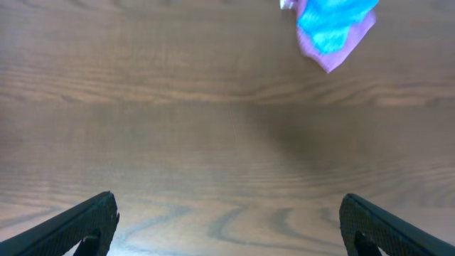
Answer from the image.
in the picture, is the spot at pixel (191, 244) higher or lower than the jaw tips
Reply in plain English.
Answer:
In the picture, the spot at pixel (191, 244) appears lower than the jaw tips.
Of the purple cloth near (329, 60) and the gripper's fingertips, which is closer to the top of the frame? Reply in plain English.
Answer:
The purple cloth near (329, 60) is nearer the top of the frame than the gripper's fingertips.
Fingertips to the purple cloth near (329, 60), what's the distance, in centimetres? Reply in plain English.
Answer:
44cm.
